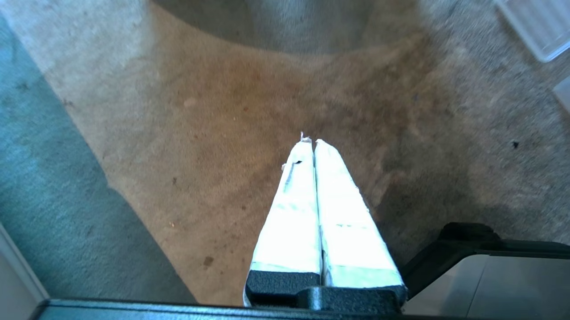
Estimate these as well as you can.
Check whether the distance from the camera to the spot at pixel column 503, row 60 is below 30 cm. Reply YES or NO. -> NO
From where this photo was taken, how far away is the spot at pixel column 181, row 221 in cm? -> 63.2 cm
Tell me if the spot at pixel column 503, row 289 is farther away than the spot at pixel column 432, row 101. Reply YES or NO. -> NO
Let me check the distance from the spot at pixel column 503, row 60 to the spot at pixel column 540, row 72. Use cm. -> 8.2 cm
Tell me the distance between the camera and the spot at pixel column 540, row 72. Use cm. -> 61.4 cm
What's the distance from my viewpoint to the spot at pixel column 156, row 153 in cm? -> 63.6 cm
